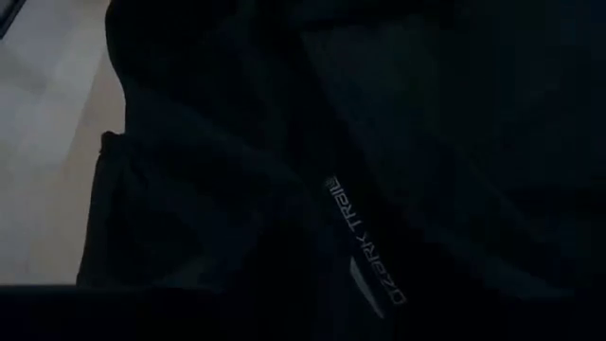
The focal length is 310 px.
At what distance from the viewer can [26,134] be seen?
227 millimetres

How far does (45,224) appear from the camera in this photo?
0.186 meters

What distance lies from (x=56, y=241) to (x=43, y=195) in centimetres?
3.8

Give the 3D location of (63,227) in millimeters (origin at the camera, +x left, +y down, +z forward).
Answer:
(145, 33, 184)

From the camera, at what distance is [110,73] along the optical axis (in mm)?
249

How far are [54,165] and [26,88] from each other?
99 millimetres

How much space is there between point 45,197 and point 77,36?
0.169 m

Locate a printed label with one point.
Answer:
[365,236]

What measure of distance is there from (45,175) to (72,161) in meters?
0.019

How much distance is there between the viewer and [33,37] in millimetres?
289

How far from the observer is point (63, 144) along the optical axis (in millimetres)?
217

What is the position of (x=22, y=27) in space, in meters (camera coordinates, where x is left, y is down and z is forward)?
(0.275, -0.141, 0.299)

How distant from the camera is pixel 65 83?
0.250 meters

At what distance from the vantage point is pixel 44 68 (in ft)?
0.864

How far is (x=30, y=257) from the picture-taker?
0.579ft
